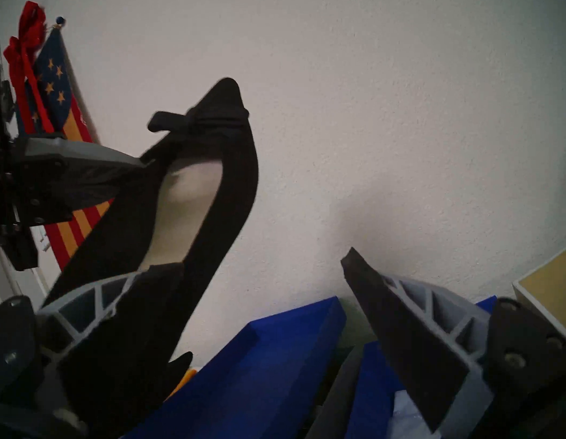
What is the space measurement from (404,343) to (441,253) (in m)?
0.30

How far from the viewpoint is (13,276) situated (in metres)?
1.17

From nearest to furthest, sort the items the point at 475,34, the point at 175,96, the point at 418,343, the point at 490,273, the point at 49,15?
the point at 418,343 < the point at 475,34 < the point at 490,273 < the point at 175,96 < the point at 49,15

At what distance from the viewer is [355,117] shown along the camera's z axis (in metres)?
0.32

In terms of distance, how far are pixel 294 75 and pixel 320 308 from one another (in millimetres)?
331

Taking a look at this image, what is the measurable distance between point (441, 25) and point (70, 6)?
0.77 meters

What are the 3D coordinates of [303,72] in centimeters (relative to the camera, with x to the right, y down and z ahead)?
(2.9, -19.4, 32.7)

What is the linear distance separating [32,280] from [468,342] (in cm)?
168.3

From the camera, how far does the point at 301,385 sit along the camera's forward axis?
228 millimetres

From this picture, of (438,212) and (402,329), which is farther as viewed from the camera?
(438,212)

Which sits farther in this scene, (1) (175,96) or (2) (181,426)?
(1) (175,96)

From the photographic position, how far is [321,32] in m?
0.31

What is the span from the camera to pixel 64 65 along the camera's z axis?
47.2cm

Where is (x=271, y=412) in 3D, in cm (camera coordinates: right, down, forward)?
(-0.9, 18.9, 24.3)

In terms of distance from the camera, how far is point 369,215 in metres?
0.34

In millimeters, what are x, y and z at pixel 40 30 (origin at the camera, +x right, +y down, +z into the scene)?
(-646, -499, 479)

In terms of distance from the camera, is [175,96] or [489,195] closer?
[489,195]

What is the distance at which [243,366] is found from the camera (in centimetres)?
36.8

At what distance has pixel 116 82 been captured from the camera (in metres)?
0.44

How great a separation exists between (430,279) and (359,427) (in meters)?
0.20

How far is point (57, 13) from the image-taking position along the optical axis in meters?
0.46

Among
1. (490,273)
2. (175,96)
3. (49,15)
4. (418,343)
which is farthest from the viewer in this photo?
(49,15)

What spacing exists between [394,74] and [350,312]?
0.32 meters
